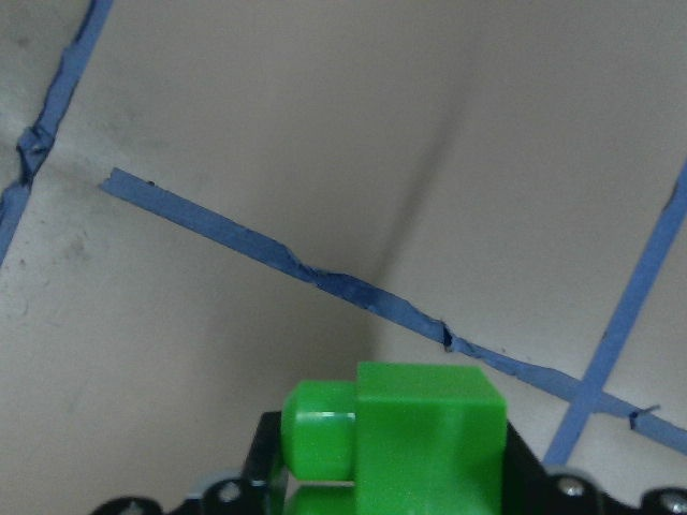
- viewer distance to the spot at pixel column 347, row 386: 5.6in
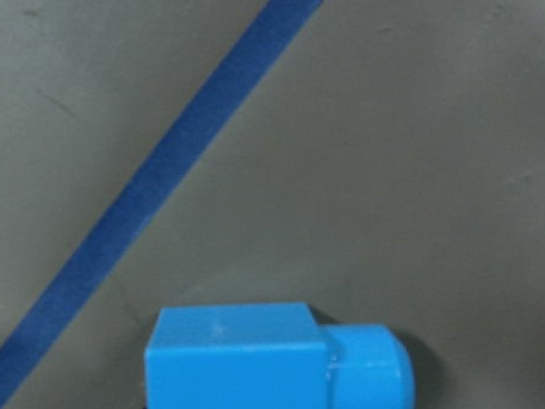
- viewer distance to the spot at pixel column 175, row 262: 5.6in
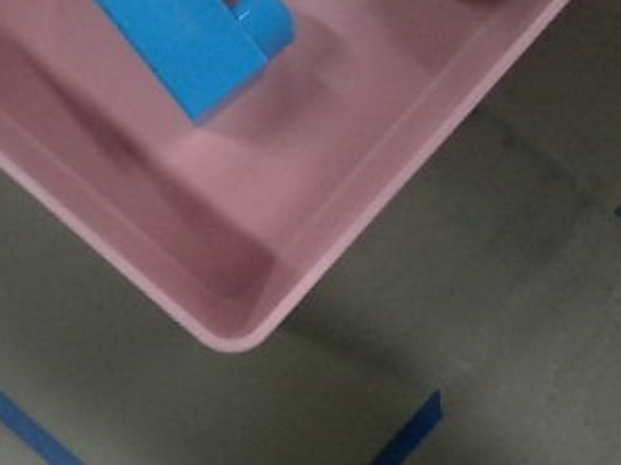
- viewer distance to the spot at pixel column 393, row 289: 16.5in
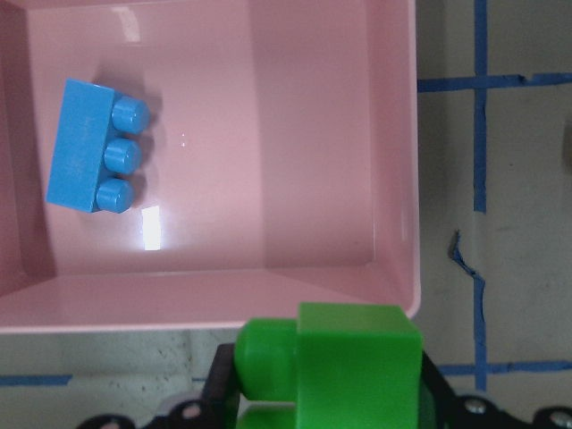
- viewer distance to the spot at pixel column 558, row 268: 13.7in
